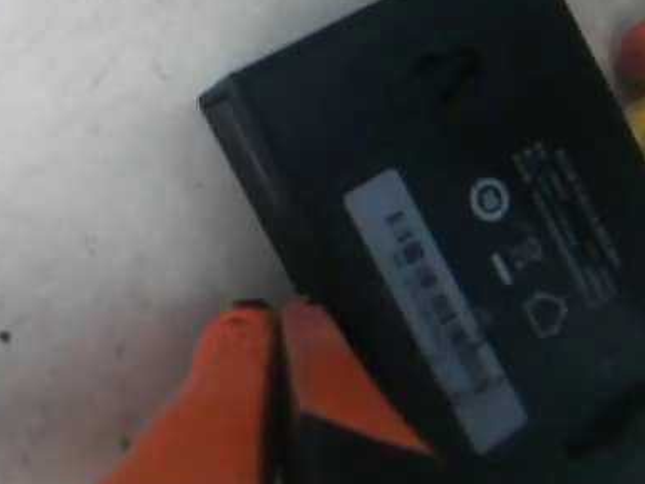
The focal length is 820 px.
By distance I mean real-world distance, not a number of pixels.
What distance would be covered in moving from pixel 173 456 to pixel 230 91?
4.8cm

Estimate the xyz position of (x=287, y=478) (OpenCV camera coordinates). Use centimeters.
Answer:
(-0.4, 2.8, 10.5)

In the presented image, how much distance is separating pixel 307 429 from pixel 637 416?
2.51 inches

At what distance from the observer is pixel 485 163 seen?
118 millimetres

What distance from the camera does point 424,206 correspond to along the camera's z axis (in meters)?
0.115

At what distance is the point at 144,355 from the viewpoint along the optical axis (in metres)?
0.122

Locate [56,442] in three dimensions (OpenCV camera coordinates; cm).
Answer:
(-3.7, 2.8, 11.7)

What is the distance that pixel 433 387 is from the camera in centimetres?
11.5

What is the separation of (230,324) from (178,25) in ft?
0.157

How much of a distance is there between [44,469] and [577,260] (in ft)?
0.265

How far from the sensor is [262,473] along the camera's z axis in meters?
0.081

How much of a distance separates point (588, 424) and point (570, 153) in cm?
3.9

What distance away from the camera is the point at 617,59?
6.13 inches

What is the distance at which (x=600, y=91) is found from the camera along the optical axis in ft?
0.414

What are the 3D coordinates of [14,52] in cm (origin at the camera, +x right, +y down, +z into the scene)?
(-4.4, -2.7, 11.4)

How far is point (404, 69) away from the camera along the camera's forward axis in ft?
0.373

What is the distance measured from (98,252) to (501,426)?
61mm

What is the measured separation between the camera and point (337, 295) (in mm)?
112
